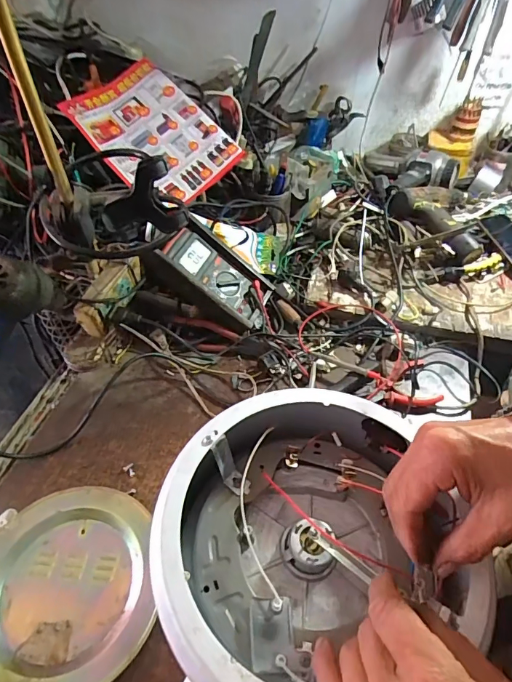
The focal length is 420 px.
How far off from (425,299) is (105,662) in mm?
660

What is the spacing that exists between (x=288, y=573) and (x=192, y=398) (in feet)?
1.01

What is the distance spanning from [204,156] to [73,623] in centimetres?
71.9

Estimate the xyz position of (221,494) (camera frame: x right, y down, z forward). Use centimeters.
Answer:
(-3.1, 13.8, 38.1)

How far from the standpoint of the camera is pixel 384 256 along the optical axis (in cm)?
81.0

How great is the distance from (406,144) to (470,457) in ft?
2.99

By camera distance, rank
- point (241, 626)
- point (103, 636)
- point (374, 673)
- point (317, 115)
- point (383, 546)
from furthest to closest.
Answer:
point (317, 115) → point (103, 636) → point (383, 546) → point (241, 626) → point (374, 673)

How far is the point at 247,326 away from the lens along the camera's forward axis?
667mm

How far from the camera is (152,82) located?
2.605ft

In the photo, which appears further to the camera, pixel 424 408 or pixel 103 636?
pixel 424 408

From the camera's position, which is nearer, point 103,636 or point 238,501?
point 238,501

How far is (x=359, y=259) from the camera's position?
0.76 m

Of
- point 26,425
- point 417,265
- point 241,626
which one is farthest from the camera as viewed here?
point 417,265

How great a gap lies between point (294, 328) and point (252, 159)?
416mm

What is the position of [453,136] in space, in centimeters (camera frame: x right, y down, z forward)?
(43.1, -44.7, 92.2)

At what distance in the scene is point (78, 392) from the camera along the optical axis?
61.4 cm

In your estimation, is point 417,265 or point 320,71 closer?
point 417,265

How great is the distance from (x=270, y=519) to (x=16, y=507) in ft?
1.04

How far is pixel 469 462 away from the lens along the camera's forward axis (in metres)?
0.26

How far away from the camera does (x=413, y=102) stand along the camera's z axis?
94.7 cm

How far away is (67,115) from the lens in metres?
0.76

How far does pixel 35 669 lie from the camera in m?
0.40

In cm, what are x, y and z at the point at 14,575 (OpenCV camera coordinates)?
(-25.8, 25.1, 45.3)
